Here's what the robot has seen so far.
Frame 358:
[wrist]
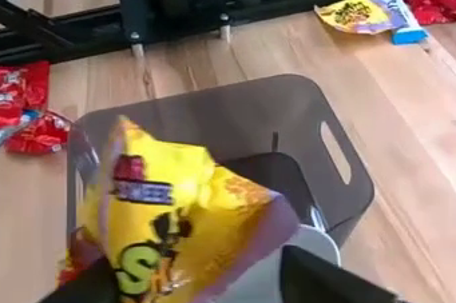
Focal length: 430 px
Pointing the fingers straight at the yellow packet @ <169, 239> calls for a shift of 1.1 cm to the left and 1.4 cm up.
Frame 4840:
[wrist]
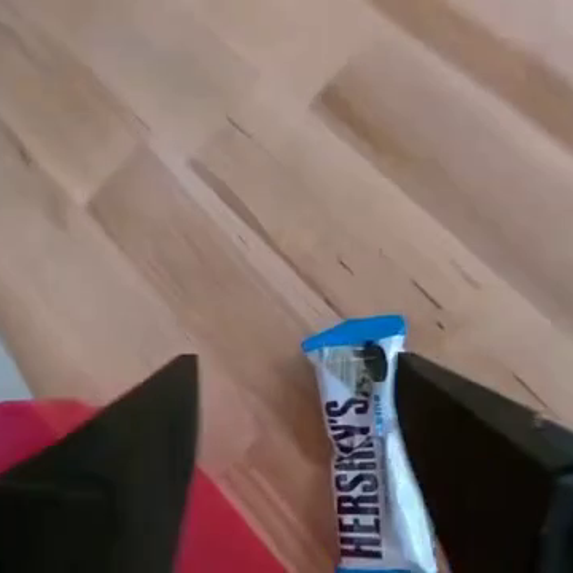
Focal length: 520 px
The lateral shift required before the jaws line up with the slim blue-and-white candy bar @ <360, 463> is 2.2 cm to the right.
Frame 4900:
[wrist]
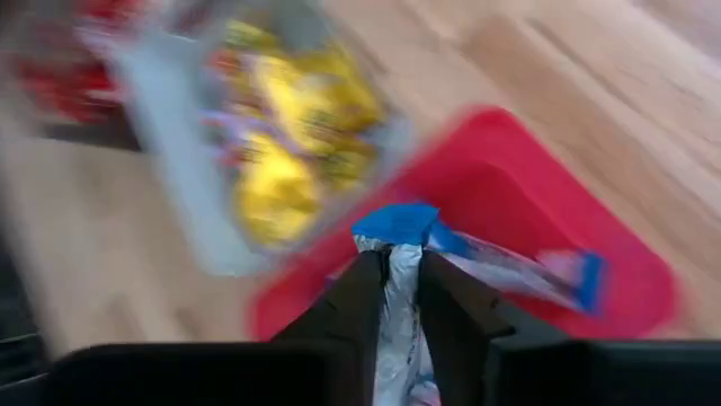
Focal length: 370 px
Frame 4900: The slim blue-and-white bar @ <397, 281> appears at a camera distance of 10.1 cm.
